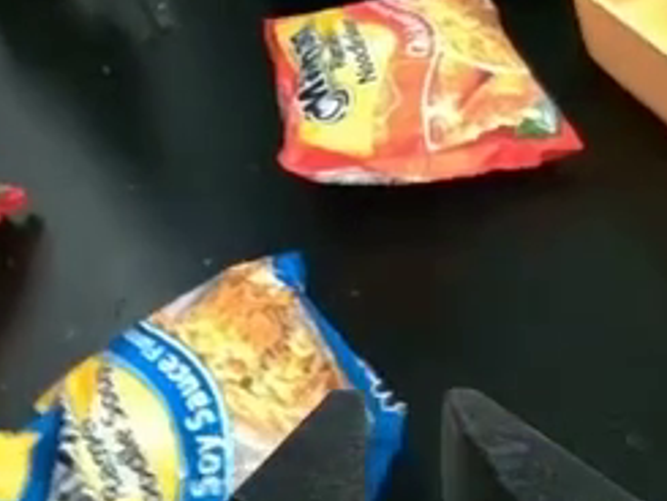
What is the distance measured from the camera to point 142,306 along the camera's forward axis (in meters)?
0.373

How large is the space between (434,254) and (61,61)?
0.273 metres

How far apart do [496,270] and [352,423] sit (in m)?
0.253

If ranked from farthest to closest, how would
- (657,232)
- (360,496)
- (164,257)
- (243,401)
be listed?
(164,257) > (657,232) > (243,401) > (360,496)

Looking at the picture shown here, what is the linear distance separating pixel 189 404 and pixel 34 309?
133 mm

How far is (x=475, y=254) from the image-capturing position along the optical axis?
1.137 feet

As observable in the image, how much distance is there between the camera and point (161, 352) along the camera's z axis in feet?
0.994

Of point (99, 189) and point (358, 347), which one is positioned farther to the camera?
point (99, 189)

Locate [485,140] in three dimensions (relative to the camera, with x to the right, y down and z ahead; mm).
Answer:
(59, -43, 349)

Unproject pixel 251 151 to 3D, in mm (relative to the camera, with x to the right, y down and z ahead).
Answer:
(-38, -46, 418)

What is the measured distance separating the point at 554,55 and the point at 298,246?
0.488 feet

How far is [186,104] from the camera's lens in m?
0.454

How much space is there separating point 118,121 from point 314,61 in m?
0.126

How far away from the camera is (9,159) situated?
46.3 centimetres

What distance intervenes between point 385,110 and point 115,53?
21.2cm

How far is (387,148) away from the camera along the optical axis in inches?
13.65

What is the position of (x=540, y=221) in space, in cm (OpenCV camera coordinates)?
(8.1, -1.1, 34.8)

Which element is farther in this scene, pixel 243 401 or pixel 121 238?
pixel 121 238

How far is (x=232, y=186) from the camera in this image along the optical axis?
0.406m

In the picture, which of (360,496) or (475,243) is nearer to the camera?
(360,496)

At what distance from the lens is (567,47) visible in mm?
410

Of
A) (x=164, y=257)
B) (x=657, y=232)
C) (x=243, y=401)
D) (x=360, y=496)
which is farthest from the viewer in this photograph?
(x=164, y=257)

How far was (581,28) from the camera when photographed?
38.2 cm
